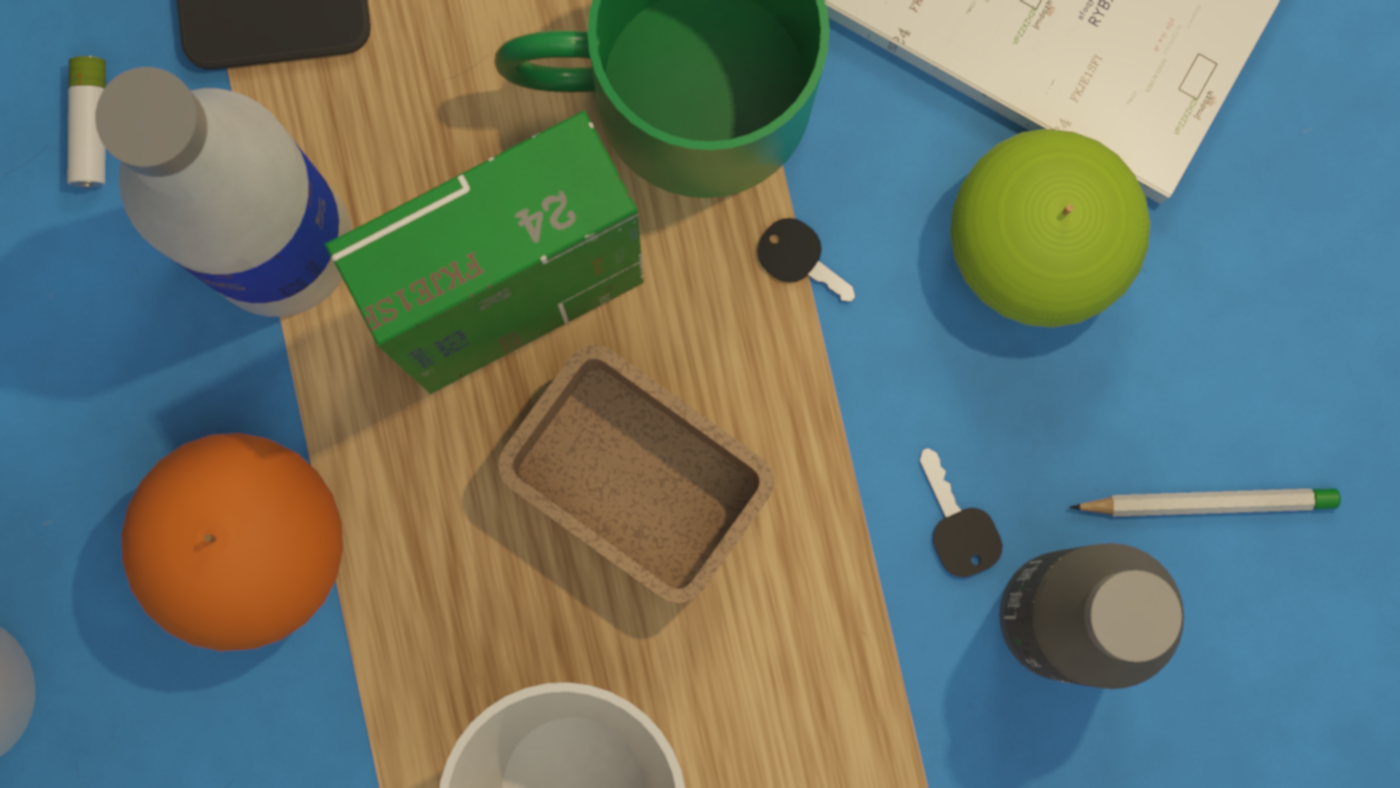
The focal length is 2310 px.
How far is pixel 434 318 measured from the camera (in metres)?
0.749

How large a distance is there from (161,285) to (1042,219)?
346mm

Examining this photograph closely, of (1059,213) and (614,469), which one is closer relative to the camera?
(1059,213)

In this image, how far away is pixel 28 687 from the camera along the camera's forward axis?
2.886 feet

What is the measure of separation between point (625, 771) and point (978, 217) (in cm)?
25.2

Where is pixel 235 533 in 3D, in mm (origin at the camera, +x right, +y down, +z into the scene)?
(-167, 50, 828)

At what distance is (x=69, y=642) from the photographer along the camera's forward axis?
899 mm

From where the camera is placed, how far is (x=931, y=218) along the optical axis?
919 millimetres

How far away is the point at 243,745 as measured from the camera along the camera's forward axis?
0.896 m

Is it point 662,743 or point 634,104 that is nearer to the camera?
point 662,743

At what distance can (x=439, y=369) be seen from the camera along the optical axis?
85.8 cm

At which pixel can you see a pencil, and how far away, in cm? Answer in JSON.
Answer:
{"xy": [1215, 502], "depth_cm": 90.2}

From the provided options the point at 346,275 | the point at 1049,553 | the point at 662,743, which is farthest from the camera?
the point at 1049,553

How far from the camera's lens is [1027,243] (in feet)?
2.792

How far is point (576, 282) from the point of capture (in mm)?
826

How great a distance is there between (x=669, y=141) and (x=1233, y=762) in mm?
330

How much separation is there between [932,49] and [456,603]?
287mm

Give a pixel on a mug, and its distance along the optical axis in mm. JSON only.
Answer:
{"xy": [689, 84], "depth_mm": 918}

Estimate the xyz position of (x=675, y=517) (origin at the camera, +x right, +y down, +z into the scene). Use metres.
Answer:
(-0.010, 0.048, 0.902)
